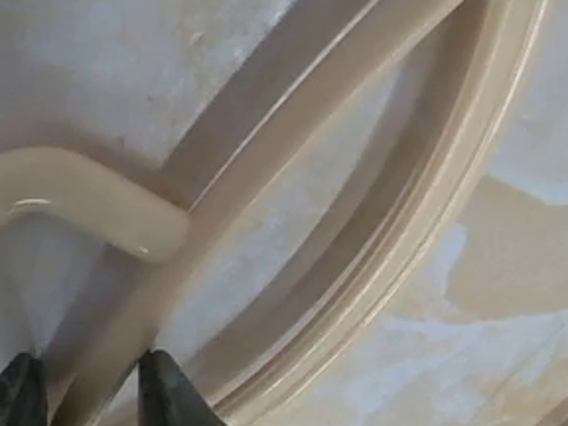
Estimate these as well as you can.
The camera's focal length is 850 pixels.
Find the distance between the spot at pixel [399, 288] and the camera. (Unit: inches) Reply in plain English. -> It's about 6.2 inches away.
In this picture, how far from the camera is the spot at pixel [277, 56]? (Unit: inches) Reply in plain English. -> Close to 5.1 inches.
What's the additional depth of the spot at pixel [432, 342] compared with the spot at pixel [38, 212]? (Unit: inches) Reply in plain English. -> Roughly 1.5 inches farther from the camera.
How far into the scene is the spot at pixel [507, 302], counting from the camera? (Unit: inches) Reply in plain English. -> It's 6.6 inches away.
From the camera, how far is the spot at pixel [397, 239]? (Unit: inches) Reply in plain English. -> 6.0 inches.
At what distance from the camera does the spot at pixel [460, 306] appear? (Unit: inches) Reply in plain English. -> Around 6.5 inches.
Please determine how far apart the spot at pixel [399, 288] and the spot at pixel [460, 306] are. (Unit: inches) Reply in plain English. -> Close to 0.5 inches.
